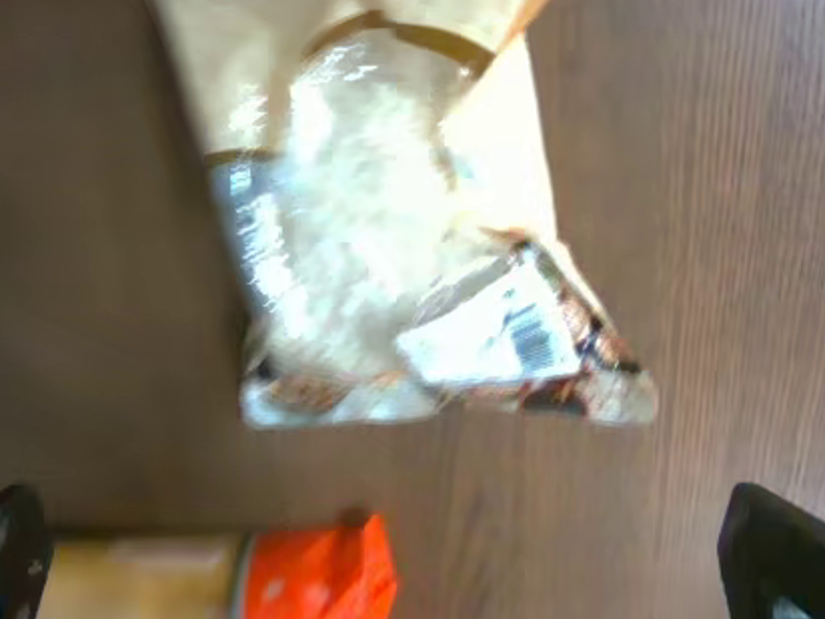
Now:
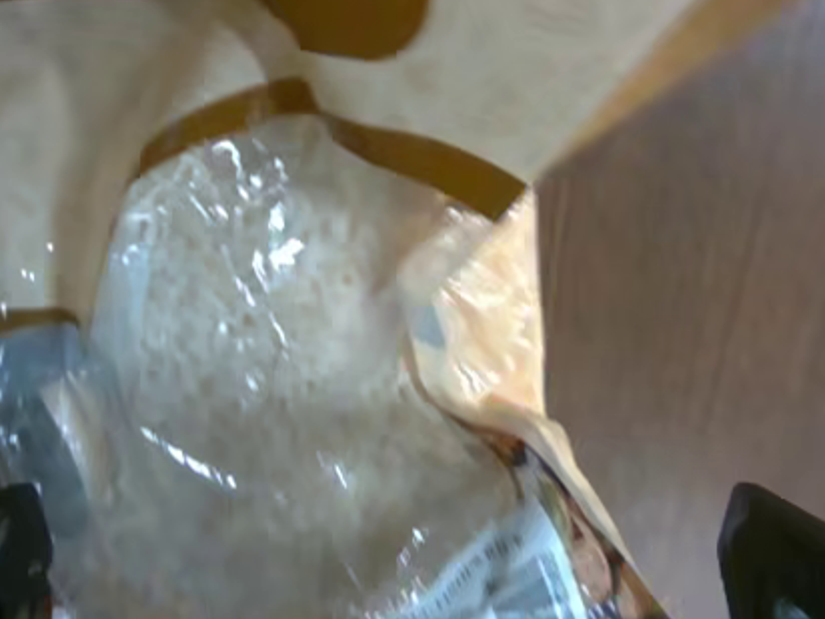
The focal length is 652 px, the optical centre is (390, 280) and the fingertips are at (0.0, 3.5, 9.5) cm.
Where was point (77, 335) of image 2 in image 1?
[275, 163]
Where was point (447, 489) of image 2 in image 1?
[479, 258]
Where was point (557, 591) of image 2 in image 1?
[546, 322]
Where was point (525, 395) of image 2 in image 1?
[541, 226]
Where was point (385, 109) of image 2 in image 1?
[413, 14]
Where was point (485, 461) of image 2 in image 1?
[502, 245]
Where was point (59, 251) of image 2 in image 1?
[266, 118]
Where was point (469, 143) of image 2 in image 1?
[458, 28]
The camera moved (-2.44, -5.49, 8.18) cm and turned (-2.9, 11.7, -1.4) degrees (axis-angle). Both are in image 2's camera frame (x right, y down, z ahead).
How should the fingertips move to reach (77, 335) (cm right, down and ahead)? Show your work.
Same point in image 1: (275, 163)
Lens distortion: small
Without the rotation = (275, 163) rotated by (2.9, -11.7, 1.4) degrees = (132, 116)
Parallax in y = 116 - 335 = -219 px
Pixels from centre = 116 - 280 = -164 px
Depth = (focal length * move down - pixels from centre * move ahead) / parallax = (652 * (-5.49) - (-164) * 8.18) / (-219) = (-3579.48 - (-1341.52)) / (-219) = -2237.96 / (-219) = 10.2 cm
Right of the camera = (x - centre x) * depth / focal length = (77 - 390) * 10.2 / 652 = -4.9 cm
Down from the camera = (y - centre y) * depth / focal length = (335 - 280) * 10.2 / 652 = 0.9 cm
From the fingertips = (right, down, depth) - fingertips = (-4.9, 0.9, 10.2) - (0.0, 3.5, 9.5) = (-4.9, -2.6, 0.7) cm
Is that point where the fingertips would close? no
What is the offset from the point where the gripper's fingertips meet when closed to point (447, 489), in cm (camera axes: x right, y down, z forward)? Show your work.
Same point in image 1: (479, 258)
Lens distortion: small
Without the rotation = (479, 258) rotated by (2.9, -11.7, 1.4) degrees = (346, 226)
Parallax in y = 226 - 489 = -263 px
Pixels from centre = 226 - 280 = -54 px
Depth = (focal length * move down - pixels from centre * move ahead) / parallax = (652 * (-5.49) - (-54) * 8.18) / (-263) = (-3579.48 - (-441.72)) / (-263) = -3137.76 / (-263) = 11.9 cm
Right of the camera = (x - centre x) * depth / focal length = (447 - 390) * 11.9 / 652 = 1.0 cm
Down from the camera = (y - centre y) * depth / focal length = (489 - 280) * 11.9 / 652 = 3.8 cm
From the fingertips = (right, down, depth) - fingertips = (1.0, 3.8, 11.9) - (0.0, 3.5, 9.5) = (1.0, 0.3, 2.4) cm
Is that point where the fingertips would close? no
